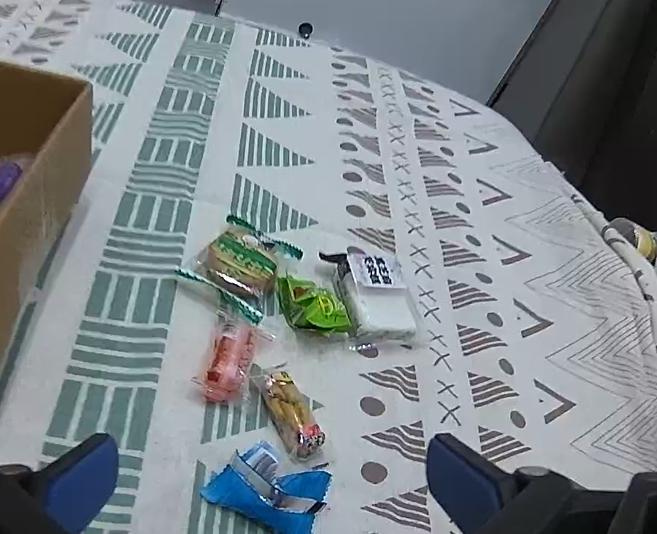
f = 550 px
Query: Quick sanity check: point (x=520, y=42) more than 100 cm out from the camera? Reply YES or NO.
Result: YES.
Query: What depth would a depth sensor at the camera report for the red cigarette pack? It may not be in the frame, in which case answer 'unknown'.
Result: unknown
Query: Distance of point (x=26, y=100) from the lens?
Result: 30.0 cm.
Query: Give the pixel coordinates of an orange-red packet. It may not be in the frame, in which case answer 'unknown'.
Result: (x=231, y=364)
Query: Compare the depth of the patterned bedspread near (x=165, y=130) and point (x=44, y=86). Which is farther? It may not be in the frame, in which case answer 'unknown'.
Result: The patterned bedspread near (x=165, y=130).
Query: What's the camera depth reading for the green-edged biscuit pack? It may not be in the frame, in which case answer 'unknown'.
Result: 35.4 cm.
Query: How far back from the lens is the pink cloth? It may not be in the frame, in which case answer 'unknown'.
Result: unknown
